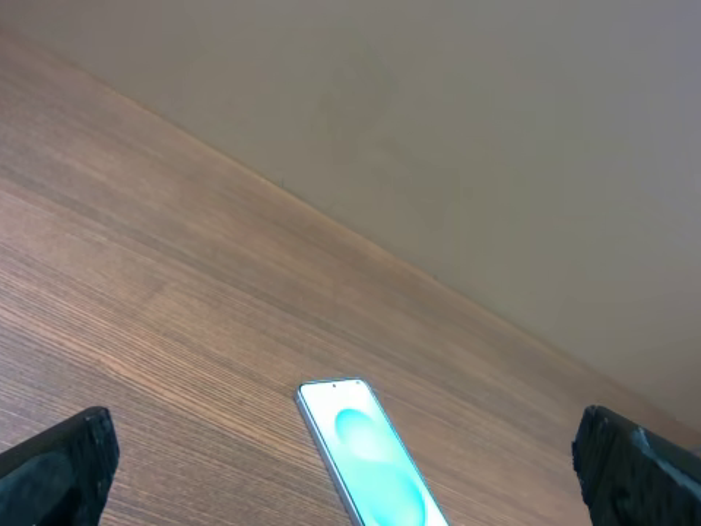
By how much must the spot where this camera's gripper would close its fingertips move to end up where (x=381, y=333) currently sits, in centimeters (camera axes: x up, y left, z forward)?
(-3.7, -3.2, 38.0)

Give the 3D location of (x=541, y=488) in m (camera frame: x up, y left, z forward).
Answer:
(-0.202, -0.170, 0.419)

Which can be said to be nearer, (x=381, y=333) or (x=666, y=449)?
(x=666, y=449)

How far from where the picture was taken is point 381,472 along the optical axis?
0.323 meters

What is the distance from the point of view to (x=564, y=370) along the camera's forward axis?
66.4 cm

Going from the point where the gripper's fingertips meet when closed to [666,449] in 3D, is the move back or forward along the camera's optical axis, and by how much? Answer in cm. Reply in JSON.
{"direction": "back", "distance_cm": 2.2}

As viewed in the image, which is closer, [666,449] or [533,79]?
[666,449]

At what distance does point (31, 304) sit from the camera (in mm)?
283

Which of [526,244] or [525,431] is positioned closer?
[525,431]

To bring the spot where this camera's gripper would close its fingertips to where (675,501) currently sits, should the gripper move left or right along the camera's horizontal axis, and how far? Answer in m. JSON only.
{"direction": "right", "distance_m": 0.048}

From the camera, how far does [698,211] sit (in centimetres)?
59.5

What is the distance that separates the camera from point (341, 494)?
0.976ft

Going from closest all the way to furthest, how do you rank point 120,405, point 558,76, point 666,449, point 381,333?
1. point 666,449
2. point 120,405
3. point 381,333
4. point 558,76

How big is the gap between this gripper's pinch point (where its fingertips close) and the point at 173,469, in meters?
0.197

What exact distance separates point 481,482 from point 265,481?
7.67 inches

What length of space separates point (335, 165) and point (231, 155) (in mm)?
133

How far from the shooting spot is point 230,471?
0.270m

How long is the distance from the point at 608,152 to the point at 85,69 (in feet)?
2.088

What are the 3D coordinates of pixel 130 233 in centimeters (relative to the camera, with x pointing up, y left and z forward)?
(2.4, 17.9, 38.4)

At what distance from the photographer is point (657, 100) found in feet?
1.755

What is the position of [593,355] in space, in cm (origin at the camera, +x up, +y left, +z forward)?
(-14.1, -36.9, 71.4)

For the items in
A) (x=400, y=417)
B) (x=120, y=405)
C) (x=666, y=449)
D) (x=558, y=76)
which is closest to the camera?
(x=666, y=449)

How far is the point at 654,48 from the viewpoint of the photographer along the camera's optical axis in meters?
0.511

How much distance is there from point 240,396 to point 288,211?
0.984 feet

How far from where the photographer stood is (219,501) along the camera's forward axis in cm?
25.2

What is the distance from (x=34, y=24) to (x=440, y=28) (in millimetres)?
466

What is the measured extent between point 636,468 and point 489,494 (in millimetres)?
342
